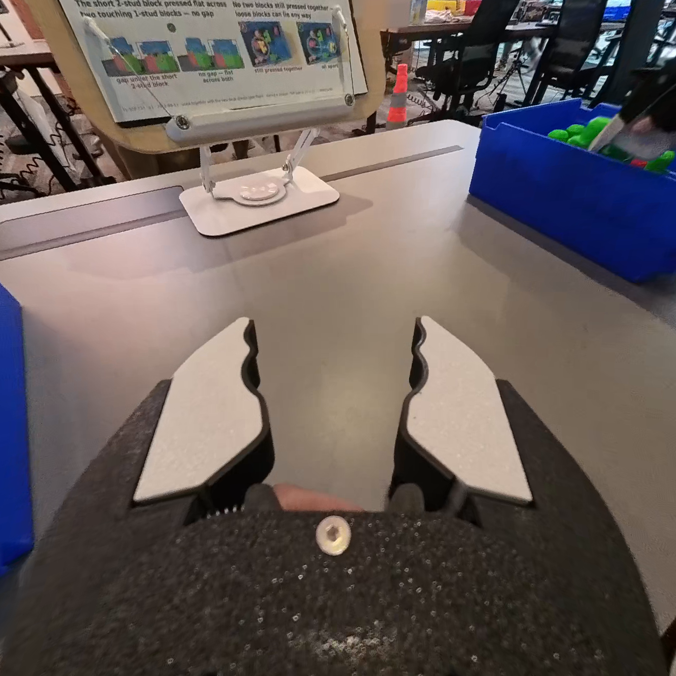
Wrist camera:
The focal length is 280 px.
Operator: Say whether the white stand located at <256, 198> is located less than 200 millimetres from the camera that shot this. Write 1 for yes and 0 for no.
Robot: 0
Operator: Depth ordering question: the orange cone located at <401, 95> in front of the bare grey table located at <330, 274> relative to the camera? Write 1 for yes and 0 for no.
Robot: 0
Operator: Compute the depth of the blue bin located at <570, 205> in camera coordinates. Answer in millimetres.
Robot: approximately 343 millimetres
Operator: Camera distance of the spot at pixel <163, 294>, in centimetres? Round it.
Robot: approximately 32 centimetres
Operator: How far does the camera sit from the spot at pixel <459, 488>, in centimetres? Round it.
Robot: approximately 6 centimetres
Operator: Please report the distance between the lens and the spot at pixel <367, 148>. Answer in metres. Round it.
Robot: approximately 0.60 metres
